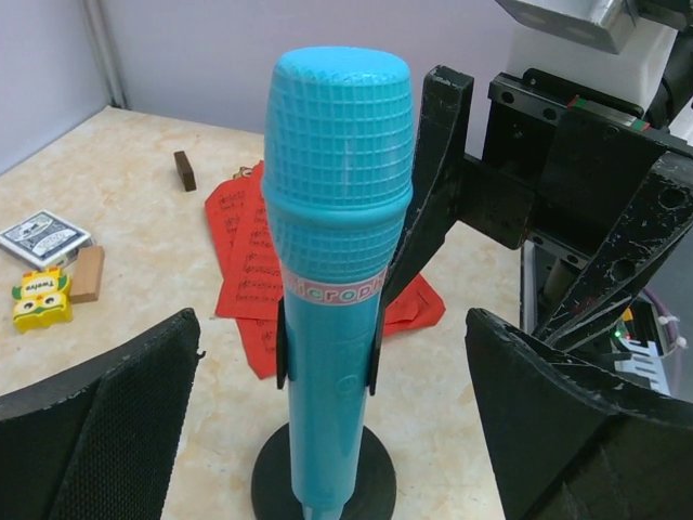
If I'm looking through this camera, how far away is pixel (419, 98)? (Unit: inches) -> ~28.1 inches
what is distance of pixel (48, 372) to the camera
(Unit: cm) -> ~41.3 centimeters
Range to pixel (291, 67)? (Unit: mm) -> ~115 millimeters
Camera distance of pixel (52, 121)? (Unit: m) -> ~0.737 meters
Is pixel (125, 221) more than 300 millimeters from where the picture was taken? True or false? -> true
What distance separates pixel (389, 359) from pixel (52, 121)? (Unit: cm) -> ~67.2 centimeters
